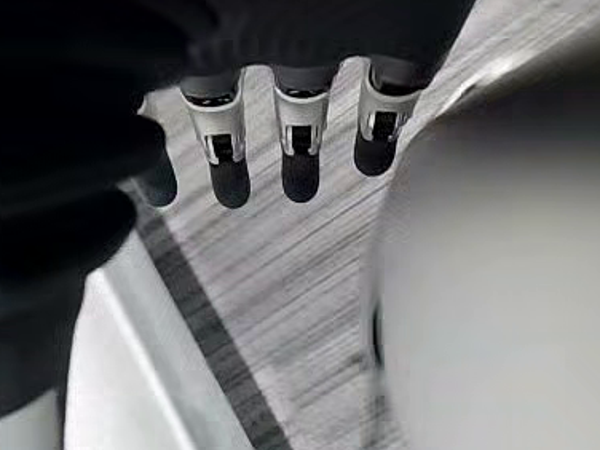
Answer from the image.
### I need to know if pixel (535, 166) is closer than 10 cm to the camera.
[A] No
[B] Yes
[B] Yes

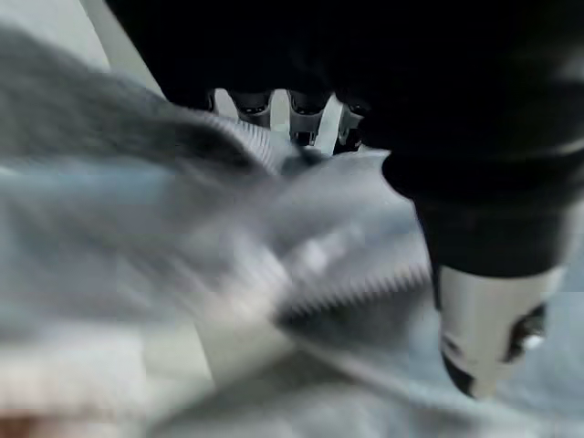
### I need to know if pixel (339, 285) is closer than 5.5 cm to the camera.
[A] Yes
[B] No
[B] No

